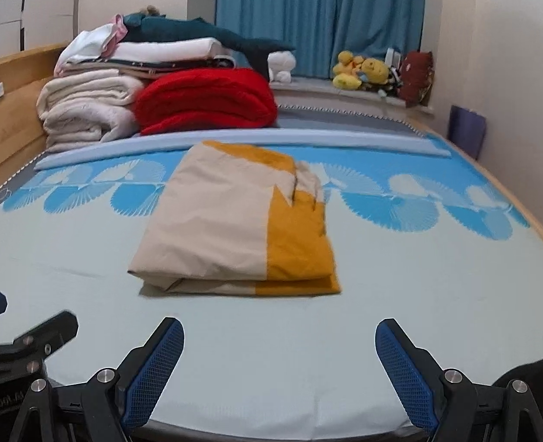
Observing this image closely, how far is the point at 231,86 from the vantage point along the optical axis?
2.940 ft

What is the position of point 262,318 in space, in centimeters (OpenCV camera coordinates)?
(-1.2, 13.2, 34.6)

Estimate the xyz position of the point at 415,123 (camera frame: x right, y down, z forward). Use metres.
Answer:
(0.830, -0.590, 1.329)

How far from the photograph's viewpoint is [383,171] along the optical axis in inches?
30.52

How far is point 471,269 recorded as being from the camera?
0.422 meters

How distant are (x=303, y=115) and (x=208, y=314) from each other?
1.195 metres

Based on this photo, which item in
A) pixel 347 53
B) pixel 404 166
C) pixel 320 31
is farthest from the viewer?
pixel 320 31

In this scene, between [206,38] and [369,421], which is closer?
[369,421]

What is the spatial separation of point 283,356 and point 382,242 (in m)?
0.305

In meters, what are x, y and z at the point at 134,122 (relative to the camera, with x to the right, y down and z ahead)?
(-0.582, -0.433, 0.981)

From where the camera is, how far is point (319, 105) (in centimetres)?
142.2

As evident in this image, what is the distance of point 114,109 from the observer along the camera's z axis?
90.5 cm

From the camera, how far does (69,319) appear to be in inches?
4.93

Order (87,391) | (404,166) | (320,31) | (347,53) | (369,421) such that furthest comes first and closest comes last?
(320,31) > (347,53) > (404,166) > (369,421) > (87,391)

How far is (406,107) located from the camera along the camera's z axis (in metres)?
1.361

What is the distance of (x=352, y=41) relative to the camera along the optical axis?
1740 mm

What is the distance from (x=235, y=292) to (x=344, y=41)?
2.168m

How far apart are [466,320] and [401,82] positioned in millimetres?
1543

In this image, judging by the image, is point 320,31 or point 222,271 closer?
point 222,271

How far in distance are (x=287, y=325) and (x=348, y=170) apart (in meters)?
0.555

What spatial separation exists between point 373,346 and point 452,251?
1.027 ft

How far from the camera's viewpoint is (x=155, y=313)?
0.342 m

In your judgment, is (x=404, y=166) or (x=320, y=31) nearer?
(x=404, y=166)
